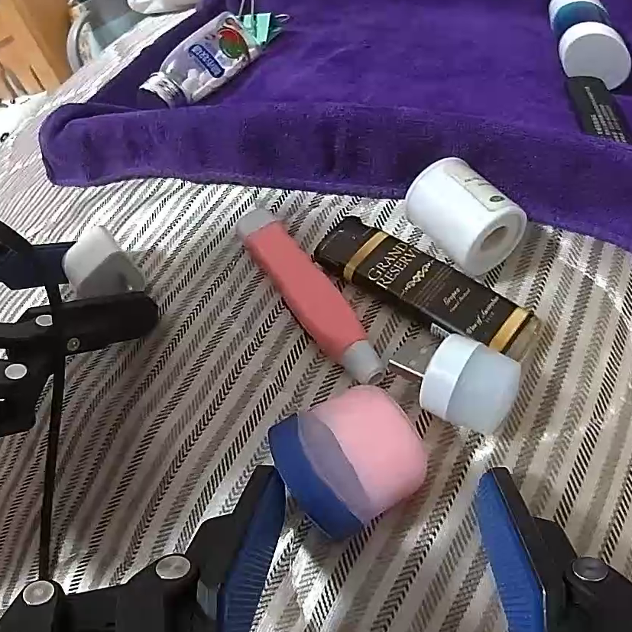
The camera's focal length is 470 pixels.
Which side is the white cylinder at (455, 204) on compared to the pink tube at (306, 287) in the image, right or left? right
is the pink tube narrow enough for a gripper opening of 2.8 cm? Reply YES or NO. YES
